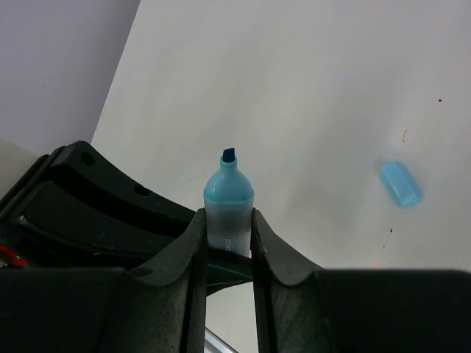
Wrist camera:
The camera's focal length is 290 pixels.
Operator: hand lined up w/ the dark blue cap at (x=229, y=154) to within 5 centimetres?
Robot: Yes.
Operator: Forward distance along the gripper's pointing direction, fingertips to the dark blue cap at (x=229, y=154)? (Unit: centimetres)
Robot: 1.0 centimetres.
